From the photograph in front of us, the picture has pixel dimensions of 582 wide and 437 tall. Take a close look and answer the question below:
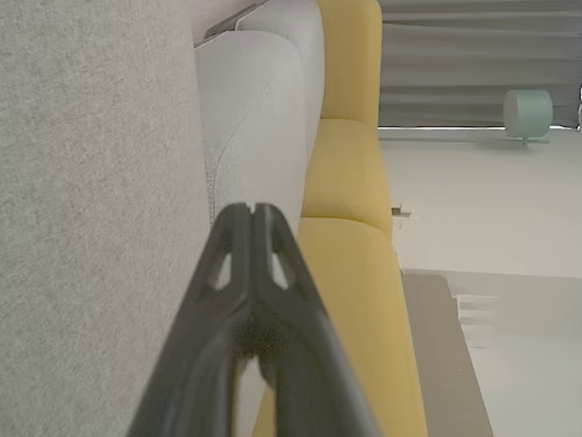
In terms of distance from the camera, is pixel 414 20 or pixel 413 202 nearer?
pixel 413 202

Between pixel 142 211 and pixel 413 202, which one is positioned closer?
pixel 142 211

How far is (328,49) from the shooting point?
2842mm

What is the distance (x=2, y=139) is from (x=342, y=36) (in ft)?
9.365

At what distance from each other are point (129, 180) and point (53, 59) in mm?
79

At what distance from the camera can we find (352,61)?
2854 mm

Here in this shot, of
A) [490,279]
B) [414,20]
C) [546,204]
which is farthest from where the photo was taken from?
[414,20]

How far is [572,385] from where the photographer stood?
188.2 centimetres

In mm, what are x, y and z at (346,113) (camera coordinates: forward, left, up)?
(2937, -309, 584)

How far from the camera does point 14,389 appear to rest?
0.172 m

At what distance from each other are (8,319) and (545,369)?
2100 mm

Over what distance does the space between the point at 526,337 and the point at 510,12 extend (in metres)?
2.304

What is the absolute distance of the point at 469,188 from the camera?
283.9 cm

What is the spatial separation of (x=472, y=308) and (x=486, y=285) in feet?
0.358

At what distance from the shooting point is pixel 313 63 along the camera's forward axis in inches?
80.36

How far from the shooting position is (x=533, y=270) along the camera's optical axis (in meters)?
2.106

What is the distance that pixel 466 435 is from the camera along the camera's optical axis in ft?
4.583

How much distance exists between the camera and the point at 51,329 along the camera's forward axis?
0.625 feet

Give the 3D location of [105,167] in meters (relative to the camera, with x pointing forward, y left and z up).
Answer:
(0.226, 0.081, 0.022)

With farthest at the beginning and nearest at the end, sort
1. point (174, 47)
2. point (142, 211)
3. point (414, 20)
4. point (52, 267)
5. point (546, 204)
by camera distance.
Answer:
1. point (414, 20)
2. point (546, 204)
3. point (174, 47)
4. point (142, 211)
5. point (52, 267)

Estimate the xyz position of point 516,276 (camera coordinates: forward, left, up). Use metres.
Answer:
(2.057, -0.836, -0.213)

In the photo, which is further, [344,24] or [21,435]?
[344,24]

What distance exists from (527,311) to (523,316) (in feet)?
0.084
